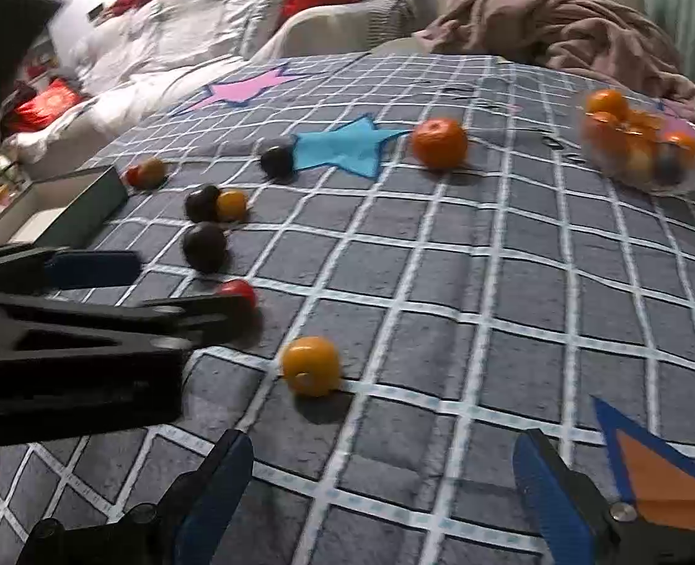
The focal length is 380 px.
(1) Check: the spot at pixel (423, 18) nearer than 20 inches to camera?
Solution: No.
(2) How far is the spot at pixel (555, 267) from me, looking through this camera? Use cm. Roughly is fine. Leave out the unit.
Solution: 17
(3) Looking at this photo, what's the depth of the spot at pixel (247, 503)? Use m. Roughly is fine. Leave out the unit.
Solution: 0.11
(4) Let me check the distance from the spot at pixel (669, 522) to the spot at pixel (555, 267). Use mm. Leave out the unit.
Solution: 129
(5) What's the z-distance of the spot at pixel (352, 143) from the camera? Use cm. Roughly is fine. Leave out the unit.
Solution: 28
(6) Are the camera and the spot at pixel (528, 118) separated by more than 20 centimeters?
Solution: Yes.
